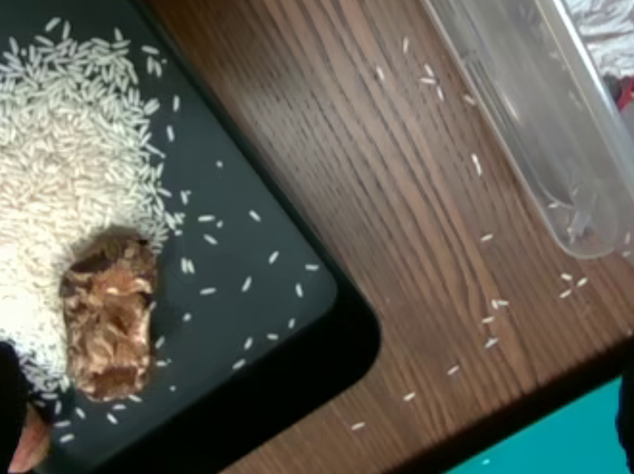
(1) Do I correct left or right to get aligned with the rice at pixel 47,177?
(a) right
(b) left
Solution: b
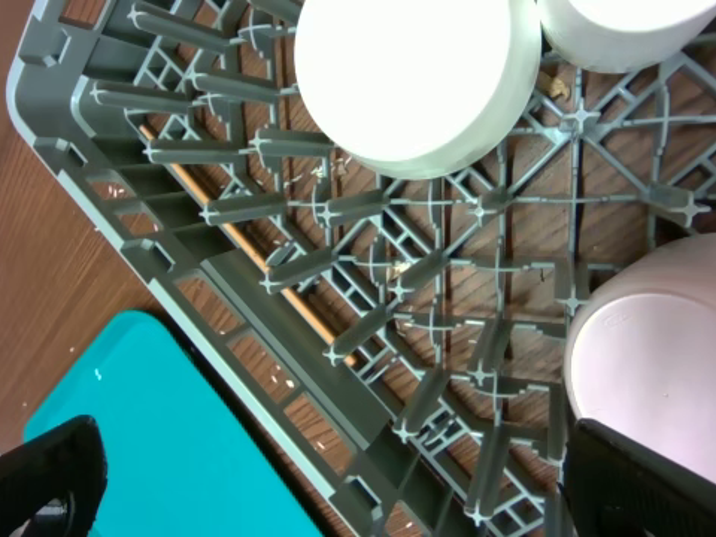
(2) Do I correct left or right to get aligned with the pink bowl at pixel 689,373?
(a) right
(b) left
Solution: a
